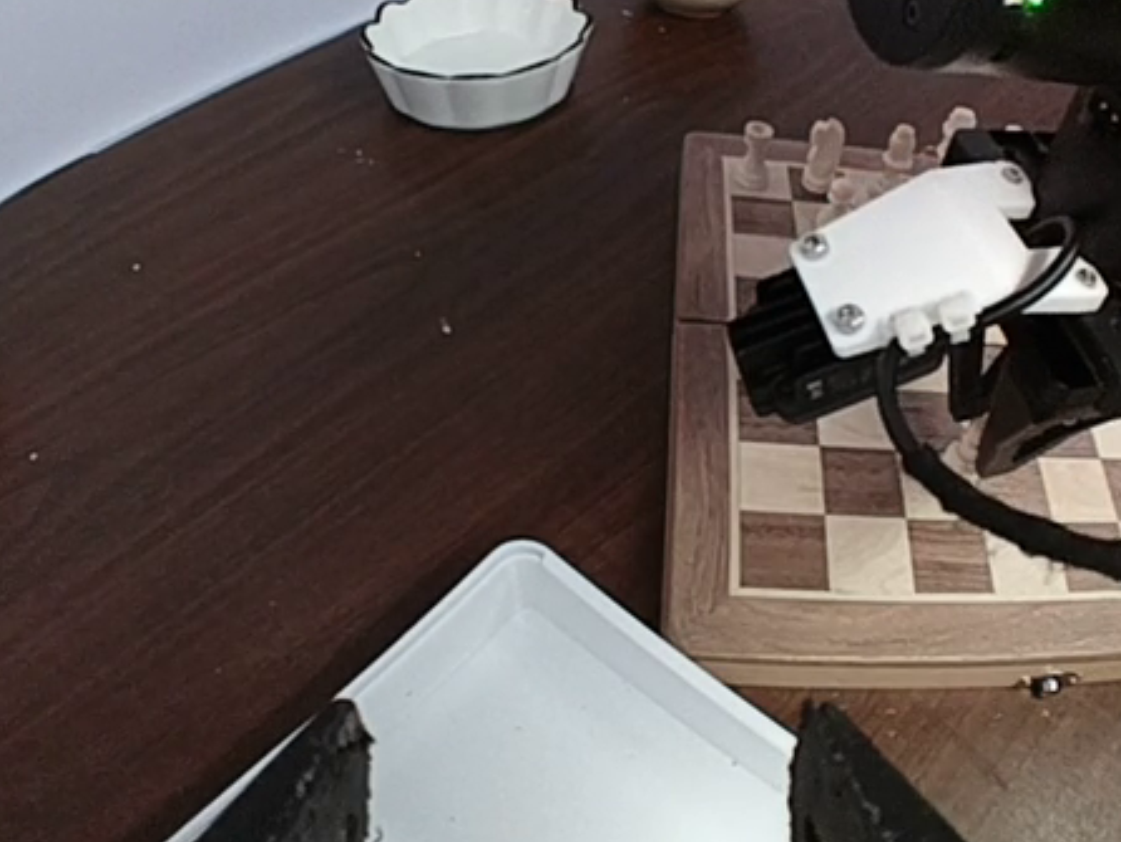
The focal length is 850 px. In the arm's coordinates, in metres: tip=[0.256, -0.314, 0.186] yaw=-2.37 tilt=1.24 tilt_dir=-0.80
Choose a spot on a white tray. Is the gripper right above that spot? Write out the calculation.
White tray: pixel (554, 750)
Where the gripper would land: below the image
Gap right in the image ~ -0.007 m
Gap up in the image ~ 0.050 m
Image right, in the arm's axes = (cos(yaw), sin(yaw)) = (cos(-2.37), sin(-2.37)) = (-0.717, -0.697)
Image up, in the arm's axes = (-sin(yaw), cos(yaw)) = (0.697, -0.717)
Move = gap right * image right + gap up * image up = -0.007 * (-0.717, -0.697) + 0.050 * (0.697, -0.717) = (0.040, -0.031) m
New position = tip + move = (0.256, -0.314) + (0.040, -0.031) = (0.296, -0.345) m
Distance to move = sqrt(0.040**2 + (-0.031)**2) = 0.051 m
Lined up (within 0.02 m)? 0.051 >= 0.02, so no
